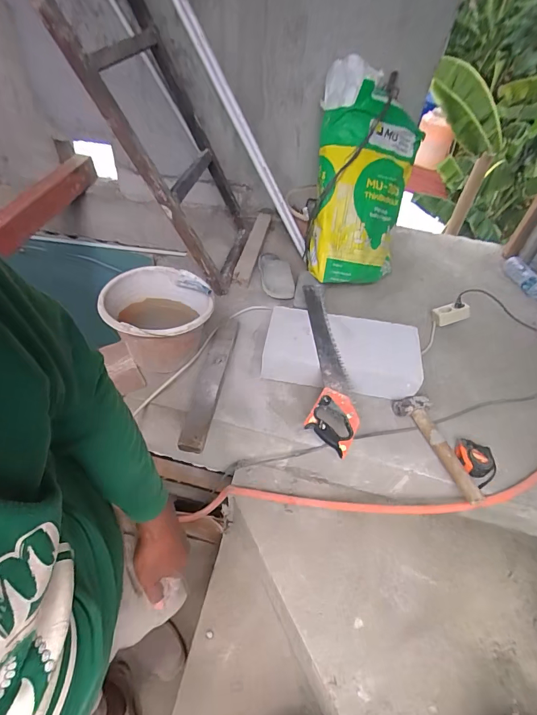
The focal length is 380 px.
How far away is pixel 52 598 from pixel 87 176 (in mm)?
1874

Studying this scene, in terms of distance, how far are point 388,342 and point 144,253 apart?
1437mm

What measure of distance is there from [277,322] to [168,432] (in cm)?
44.5

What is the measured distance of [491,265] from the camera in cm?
149.2

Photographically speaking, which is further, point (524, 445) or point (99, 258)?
point (99, 258)

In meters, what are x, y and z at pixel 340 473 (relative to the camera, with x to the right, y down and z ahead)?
(0.190, 0.305, 0.996)

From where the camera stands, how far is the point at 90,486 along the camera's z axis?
0.428 metres

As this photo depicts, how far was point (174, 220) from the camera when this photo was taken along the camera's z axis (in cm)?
109.2

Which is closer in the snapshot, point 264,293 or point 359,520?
point 359,520

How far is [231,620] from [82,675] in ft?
2.595

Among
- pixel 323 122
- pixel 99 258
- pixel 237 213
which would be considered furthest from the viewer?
pixel 99 258

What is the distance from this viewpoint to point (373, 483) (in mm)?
986

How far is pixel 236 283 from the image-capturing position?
1320 millimetres

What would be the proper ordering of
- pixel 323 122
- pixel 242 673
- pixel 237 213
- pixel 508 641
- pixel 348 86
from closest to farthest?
pixel 508 641
pixel 242 673
pixel 348 86
pixel 323 122
pixel 237 213

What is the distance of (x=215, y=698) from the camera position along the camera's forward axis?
0.887m

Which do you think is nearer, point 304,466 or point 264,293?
point 304,466

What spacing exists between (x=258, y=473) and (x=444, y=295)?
81.5 centimetres

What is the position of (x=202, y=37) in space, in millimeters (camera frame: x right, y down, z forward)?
(-184, -888, 1049)

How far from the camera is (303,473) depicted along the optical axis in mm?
1041

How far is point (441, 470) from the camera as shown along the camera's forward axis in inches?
35.04

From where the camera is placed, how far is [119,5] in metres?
1.099

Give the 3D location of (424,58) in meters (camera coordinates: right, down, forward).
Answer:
(0.473, -0.906, 1.145)

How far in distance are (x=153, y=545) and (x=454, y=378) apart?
974mm
